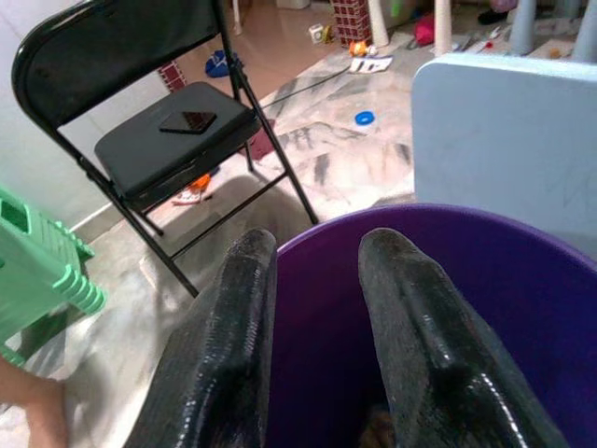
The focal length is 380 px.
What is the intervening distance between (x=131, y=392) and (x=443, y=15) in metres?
1.550

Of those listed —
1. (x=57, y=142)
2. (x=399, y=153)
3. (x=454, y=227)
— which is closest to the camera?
(x=454, y=227)

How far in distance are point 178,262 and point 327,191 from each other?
520 mm

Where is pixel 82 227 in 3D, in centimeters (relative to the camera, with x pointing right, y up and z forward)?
(-80.5, -3.5, 142.4)

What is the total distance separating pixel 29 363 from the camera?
1.123 m

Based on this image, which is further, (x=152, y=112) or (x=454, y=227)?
(x=152, y=112)

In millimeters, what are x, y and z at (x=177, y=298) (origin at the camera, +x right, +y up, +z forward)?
(-344, -231, 1093)

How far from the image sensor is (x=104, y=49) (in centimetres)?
68.8

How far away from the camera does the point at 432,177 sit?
0.418m

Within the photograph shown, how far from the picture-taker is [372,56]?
5.616ft

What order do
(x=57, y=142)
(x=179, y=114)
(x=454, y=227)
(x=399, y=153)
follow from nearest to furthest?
(x=454, y=227) < (x=57, y=142) < (x=179, y=114) < (x=399, y=153)

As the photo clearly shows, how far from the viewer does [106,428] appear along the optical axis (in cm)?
89.3

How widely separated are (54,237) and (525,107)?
136.2cm

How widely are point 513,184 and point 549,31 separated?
1445 millimetres

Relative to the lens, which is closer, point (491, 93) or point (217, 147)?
point (491, 93)

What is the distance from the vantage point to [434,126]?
1.260 feet

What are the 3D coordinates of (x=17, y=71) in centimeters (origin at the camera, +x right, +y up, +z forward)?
(-45.1, 23.6, 61.6)

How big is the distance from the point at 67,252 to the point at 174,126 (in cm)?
63.4

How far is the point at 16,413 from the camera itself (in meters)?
1.054

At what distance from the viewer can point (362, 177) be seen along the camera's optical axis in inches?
46.91

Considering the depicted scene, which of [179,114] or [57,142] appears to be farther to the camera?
[179,114]

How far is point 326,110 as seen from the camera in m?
1.532

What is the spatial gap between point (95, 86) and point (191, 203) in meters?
0.685
